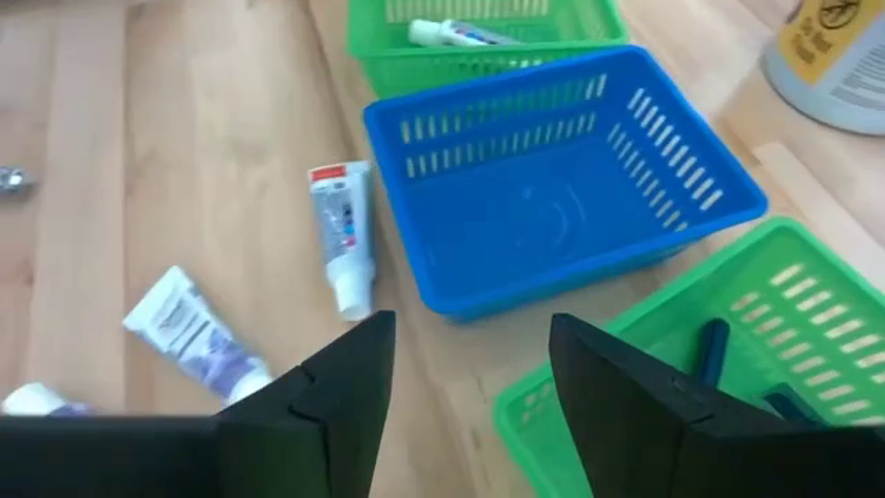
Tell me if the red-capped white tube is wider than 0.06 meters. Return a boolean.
False
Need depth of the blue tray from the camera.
About 0.258 meters
